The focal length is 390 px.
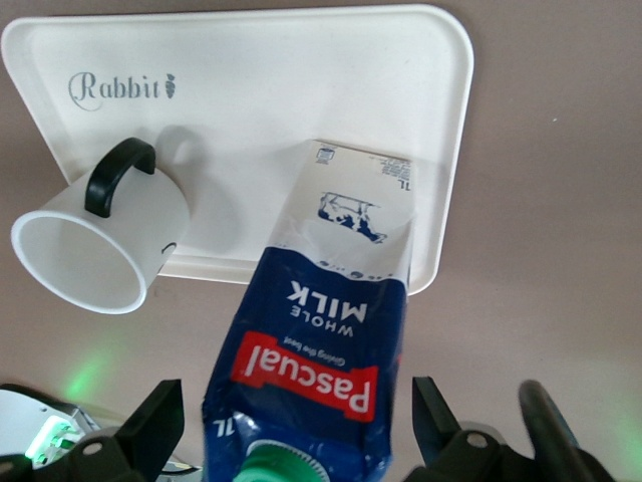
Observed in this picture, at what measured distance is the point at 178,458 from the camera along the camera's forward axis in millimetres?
743

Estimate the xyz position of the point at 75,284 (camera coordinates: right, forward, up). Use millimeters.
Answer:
(-187, 291, -32)

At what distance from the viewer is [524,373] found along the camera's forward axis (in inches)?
15.55

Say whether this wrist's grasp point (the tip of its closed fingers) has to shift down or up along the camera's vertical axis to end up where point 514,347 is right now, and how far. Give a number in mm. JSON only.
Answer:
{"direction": "down", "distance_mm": 42}

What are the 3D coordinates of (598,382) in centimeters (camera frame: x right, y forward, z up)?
(27.4, 38.3, -13.9)

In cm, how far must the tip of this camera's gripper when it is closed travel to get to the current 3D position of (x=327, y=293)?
4.1

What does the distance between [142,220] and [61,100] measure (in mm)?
116

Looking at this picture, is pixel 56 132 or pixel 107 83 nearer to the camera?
pixel 107 83

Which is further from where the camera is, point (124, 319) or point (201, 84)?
point (124, 319)

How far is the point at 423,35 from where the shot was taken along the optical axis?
0.219 metres

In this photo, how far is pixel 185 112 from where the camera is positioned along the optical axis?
0.277 metres

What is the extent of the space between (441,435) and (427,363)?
0.319 m

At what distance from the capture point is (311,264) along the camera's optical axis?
18.7 cm

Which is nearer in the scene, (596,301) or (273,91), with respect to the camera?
(273,91)

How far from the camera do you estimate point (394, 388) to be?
0.504ft

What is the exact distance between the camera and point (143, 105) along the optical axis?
0.915 feet

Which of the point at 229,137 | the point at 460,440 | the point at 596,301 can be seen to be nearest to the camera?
the point at 460,440

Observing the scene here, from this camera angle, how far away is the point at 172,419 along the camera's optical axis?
0.139m

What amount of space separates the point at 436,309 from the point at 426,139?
6.72 inches

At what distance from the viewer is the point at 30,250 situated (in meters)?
0.271

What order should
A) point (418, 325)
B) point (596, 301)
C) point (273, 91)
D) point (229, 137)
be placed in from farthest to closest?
point (418, 325) > point (596, 301) > point (229, 137) > point (273, 91)

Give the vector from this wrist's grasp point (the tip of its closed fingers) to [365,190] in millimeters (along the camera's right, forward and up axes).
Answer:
(36, 71, 91)

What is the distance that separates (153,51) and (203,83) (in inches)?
1.42

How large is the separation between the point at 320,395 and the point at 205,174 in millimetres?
219

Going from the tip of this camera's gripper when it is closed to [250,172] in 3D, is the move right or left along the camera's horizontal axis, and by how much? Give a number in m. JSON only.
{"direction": "left", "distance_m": 0.045}

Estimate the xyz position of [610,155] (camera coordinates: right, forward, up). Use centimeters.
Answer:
(18.2, 24.4, 5.6)

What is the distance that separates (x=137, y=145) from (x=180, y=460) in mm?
712
